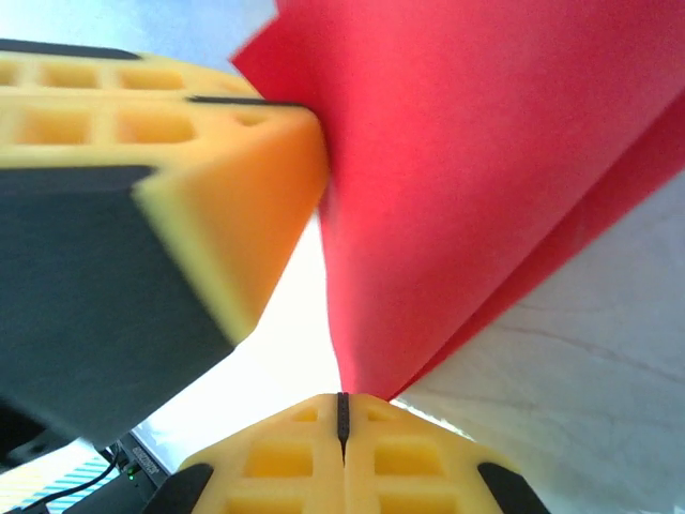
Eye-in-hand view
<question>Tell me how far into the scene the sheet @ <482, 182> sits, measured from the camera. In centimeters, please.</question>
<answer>5.6 centimeters.</answer>
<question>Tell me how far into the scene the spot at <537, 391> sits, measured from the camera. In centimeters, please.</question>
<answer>7.0 centimeters.</answer>
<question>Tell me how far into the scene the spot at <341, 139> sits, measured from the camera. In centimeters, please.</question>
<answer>7.1 centimeters.</answer>
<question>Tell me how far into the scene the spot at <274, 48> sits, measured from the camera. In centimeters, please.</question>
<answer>6.9 centimeters.</answer>
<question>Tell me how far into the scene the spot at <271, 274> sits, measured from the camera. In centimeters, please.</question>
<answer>7.2 centimeters.</answer>
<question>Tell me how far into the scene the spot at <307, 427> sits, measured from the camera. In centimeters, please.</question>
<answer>7.4 centimeters.</answer>
